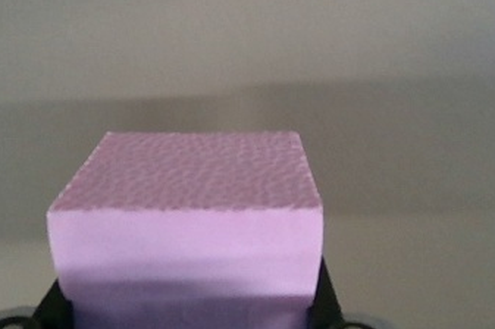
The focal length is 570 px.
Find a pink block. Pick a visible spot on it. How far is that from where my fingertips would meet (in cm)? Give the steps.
Where the fingertips would meet: pixel (198, 297), depth ≈ 16.4 cm
Pink block: pixel (185, 234), depth ≈ 11.8 cm
Ahead = object depth - fingertip depth = 11.8 - 16.4 = -4.6 cm
Right of the fingertips ≈ 0.0 cm
Down from the fingertips ≈ -3.1 cm
Total distance = √(ahead² + right² + down²) = √((-4.6)² + 0.0² + (-3.1)²) = 5.5 cm
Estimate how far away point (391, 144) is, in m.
0.247
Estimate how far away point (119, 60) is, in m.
0.235
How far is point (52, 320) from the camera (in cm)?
12.1
